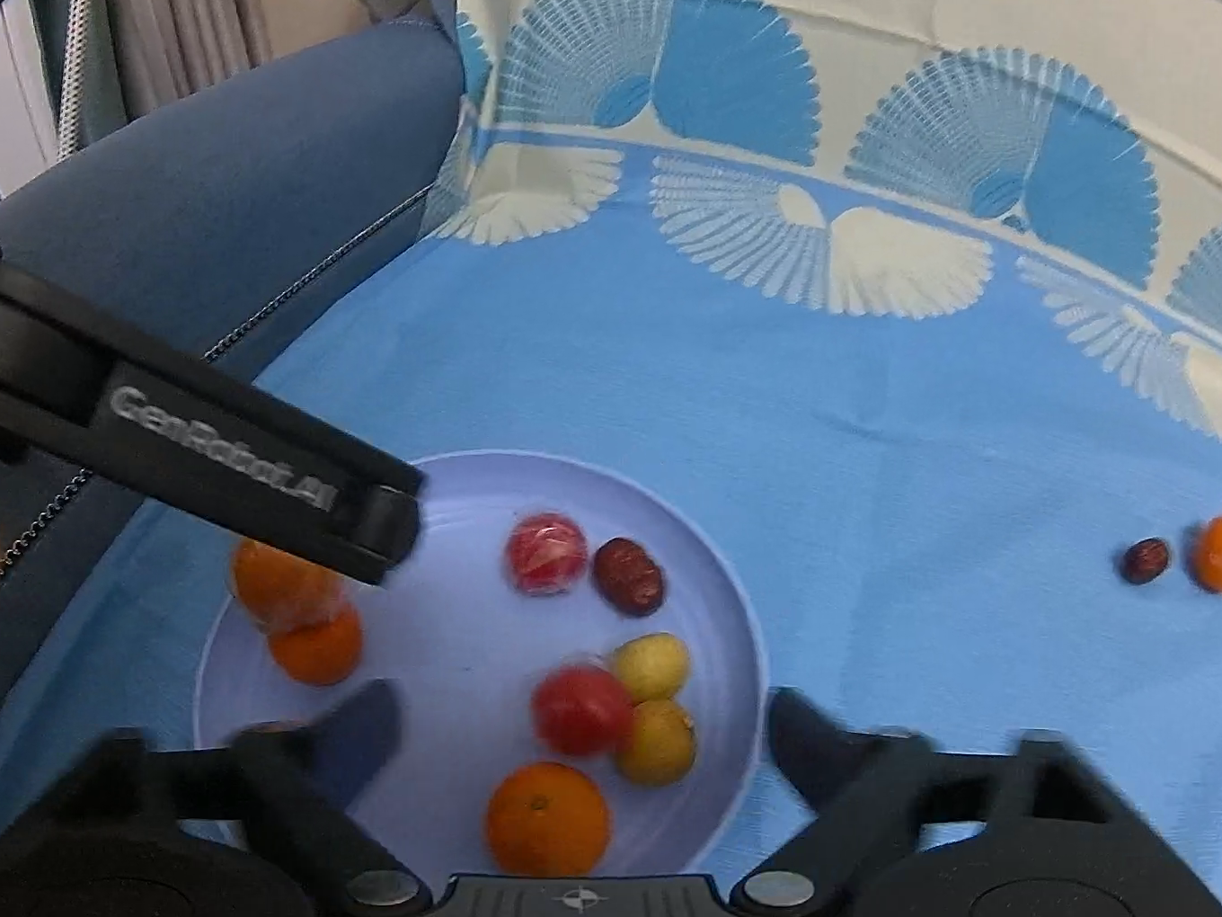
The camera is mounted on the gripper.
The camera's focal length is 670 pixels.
Query: will need to grip the red fruit at [580, 705], how wide is it
(in centimetres)
Result: about 3.2 centimetres
Query: What distance separates the blue cloth at [920, 498] from the camera in centimetres?
Result: about 28.8 centimetres
Query: Give me the direct distance from the blue cloth at [920, 498] to the orange fruit at [545, 823]. (in centimetres)
Result: about 22.5 centimetres
Query: Estimate how far from the lens the orange fruit at [545, 823] is. (in centimetres)
Result: about 17.7 centimetres
